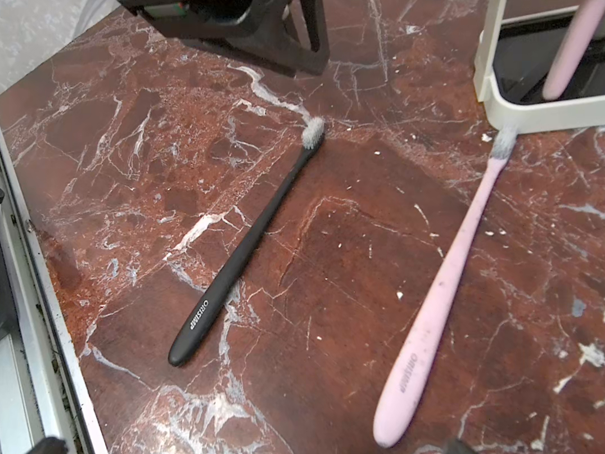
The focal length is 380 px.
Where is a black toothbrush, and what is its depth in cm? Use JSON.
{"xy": [206, 311], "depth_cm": 23.4}
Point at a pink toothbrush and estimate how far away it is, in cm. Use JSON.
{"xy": [409, 374], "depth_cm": 17.9}
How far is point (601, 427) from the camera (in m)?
0.155
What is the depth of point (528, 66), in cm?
23.5
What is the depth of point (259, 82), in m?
0.338
